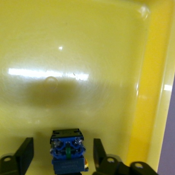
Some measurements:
Centering the claw on the yellow tray seen at (65,57) means moving it 1 mm right and 99 mm up.
From the fingertips, the distance to the yellow-orange-capped button seen at (66,152) comes to 12 mm.
Looking down the gripper's axis, the fingertips are behind the yellow tray seen at (65,57) by 20 mm.
